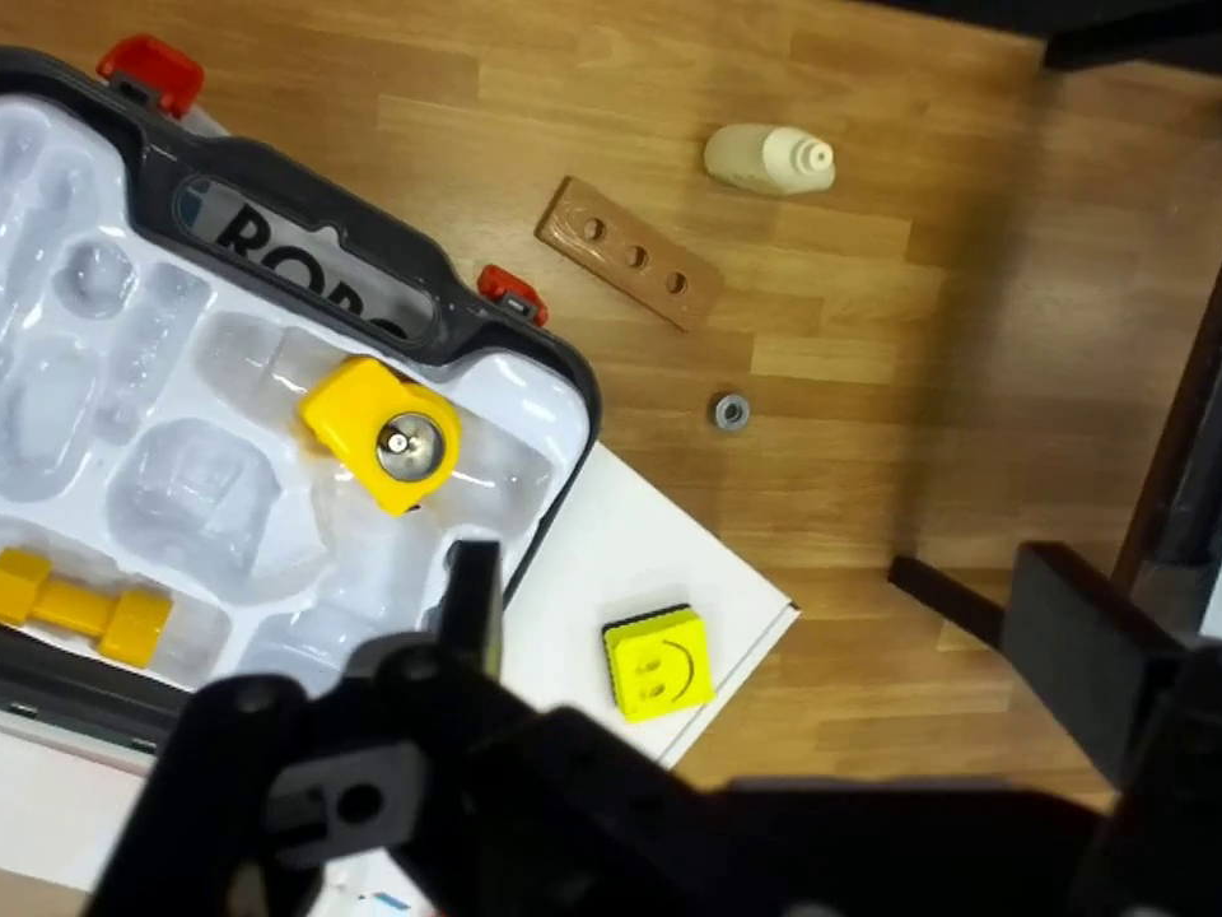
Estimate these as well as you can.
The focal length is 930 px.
Query: What is the maximum extent of the wooden strip?
Result: Roughly 12.2 cm.
Query: How far should the jaws open to grab the wooden strip?
Result: Looks like 4.2 cm.
Query: For the flat yellow smiley block, is its width over 10 cm? Reply YES or NO.
Result: NO.
Query: Roughly how far is the cream bottle @ (750, 156) from the wooden strip @ (648, 284) in the actual scene?
Result: About 9.9 cm apart.
Query: What distance is the flat yellow smiley block from the camera at?
Result: 48.5 cm from the camera.
Query: Tell me the distance between the camera and the cream bottle.
Result: It's 50.5 cm away.
